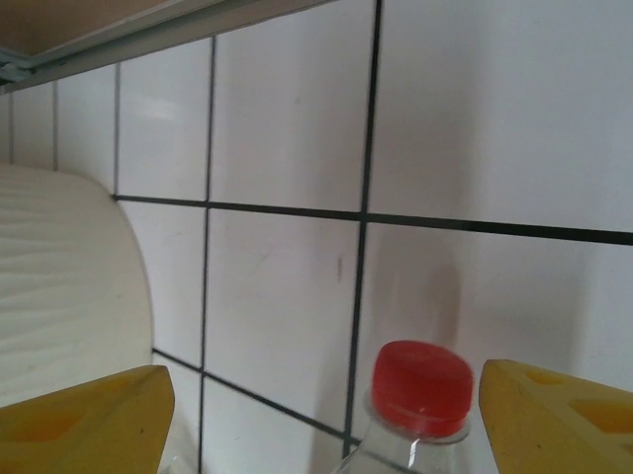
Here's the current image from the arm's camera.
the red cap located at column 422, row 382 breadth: 3 cm
